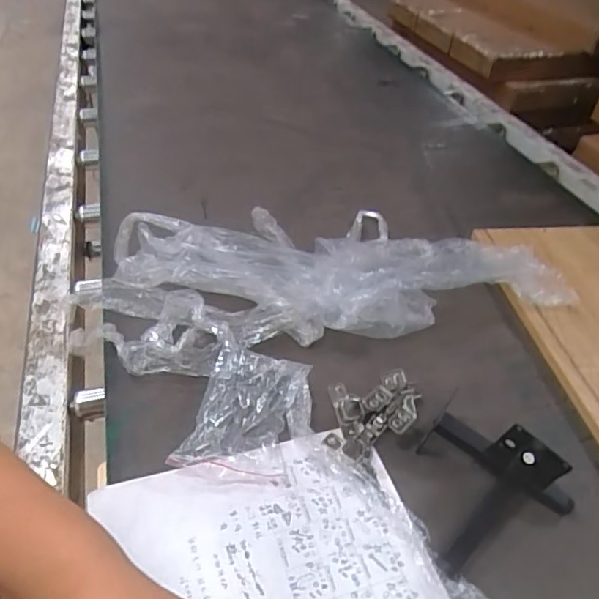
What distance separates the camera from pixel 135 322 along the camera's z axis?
27.69 inches

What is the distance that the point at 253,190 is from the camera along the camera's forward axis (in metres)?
1.124

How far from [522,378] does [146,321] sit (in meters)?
0.485

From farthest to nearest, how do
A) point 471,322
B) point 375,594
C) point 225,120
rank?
point 225,120 → point 471,322 → point 375,594

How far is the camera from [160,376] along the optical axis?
2.032 feet

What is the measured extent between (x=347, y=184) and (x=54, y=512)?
91.9cm

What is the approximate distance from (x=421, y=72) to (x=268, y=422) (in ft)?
4.920

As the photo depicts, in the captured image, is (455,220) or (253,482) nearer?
(253,482)

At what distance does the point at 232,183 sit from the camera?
114.7 cm

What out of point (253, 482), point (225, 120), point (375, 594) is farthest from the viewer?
point (225, 120)

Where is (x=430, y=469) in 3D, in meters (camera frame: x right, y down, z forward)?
(0.137, 0.178, 0.556)

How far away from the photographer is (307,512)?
50.8 cm

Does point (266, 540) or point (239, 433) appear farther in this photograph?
point (239, 433)

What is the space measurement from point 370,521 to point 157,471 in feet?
0.695

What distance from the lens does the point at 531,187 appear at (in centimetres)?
107.7

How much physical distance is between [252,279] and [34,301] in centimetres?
31.0

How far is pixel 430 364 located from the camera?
665 millimetres

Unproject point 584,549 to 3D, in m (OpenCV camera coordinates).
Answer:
(0.268, 0.235, 0.500)

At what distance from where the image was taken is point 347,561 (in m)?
0.474

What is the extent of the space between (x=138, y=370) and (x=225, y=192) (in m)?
0.601

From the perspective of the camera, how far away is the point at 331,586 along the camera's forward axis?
456 millimetres

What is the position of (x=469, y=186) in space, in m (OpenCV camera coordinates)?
(0.337, -0.224, 1.054)

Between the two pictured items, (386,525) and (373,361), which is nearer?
(386,525)
